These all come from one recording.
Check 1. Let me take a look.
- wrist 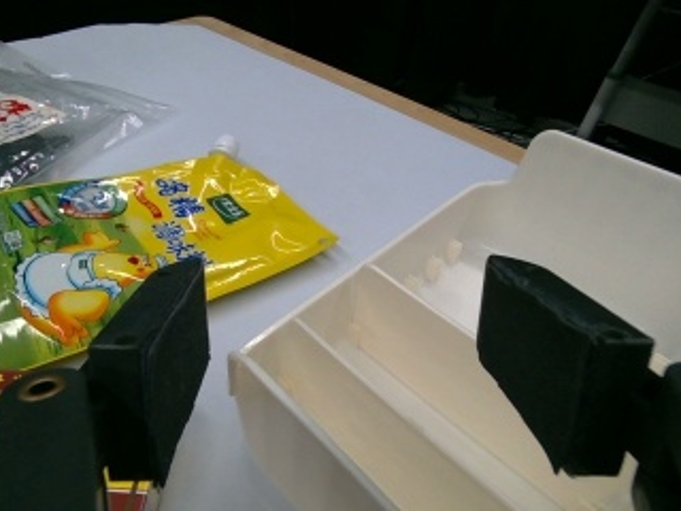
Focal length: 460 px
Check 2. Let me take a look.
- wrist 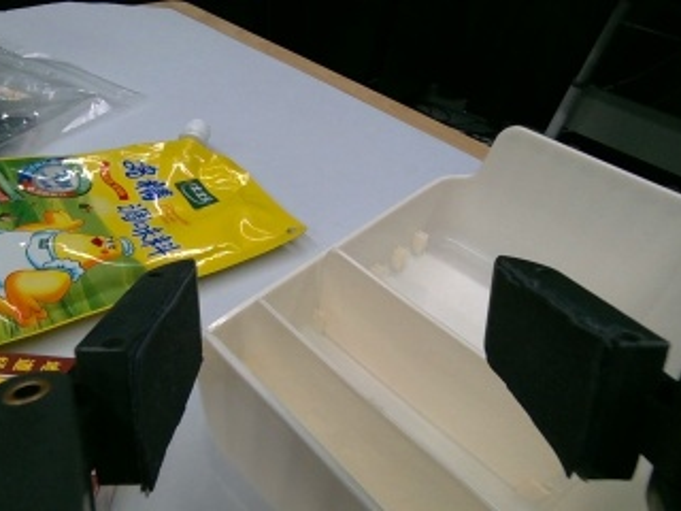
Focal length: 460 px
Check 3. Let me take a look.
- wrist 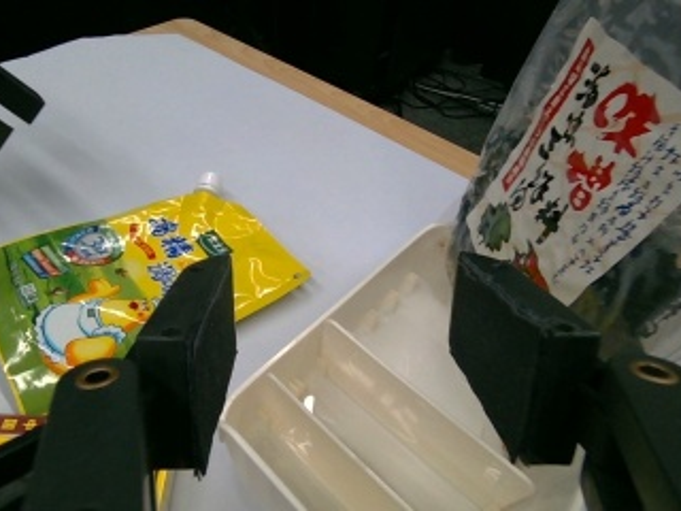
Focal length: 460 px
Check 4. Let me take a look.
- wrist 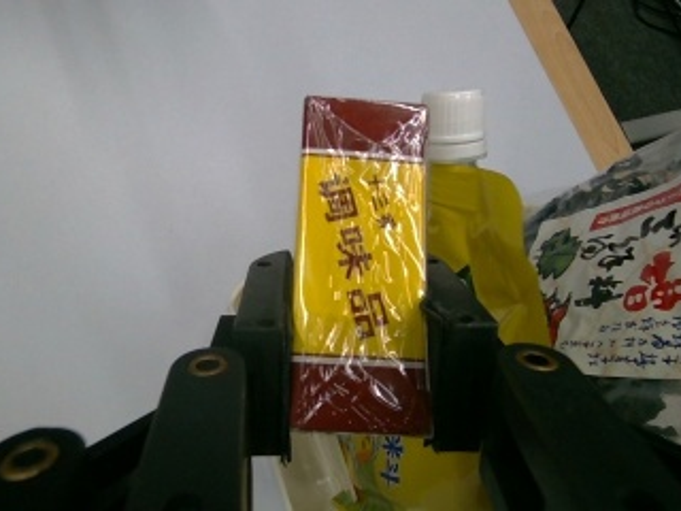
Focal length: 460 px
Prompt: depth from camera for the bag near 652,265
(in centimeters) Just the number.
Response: 20.4

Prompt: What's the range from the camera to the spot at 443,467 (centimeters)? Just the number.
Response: 13.7

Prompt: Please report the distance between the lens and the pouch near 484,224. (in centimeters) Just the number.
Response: 14.0

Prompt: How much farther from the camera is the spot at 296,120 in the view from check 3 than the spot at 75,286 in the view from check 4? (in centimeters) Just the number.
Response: 22.7

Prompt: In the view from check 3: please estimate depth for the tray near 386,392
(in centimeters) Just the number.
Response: 25.9

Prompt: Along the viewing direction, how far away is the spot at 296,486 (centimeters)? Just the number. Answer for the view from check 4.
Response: 27.7

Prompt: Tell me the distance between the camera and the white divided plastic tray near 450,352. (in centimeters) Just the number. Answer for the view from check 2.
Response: 19.6

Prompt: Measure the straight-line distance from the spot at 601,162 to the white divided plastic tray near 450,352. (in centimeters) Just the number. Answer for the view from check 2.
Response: 14.7

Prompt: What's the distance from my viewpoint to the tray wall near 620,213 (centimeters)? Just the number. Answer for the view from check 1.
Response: 26.6

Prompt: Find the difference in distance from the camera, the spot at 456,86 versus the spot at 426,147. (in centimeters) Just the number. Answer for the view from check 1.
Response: 168.3

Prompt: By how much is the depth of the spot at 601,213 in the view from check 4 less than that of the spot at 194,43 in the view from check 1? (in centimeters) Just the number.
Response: 31.1

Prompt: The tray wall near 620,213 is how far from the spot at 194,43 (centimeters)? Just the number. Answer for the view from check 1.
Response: 50.9

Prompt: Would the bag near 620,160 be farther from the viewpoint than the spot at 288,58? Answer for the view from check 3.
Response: No.

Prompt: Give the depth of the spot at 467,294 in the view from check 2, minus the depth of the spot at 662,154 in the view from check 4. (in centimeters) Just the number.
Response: 6.1

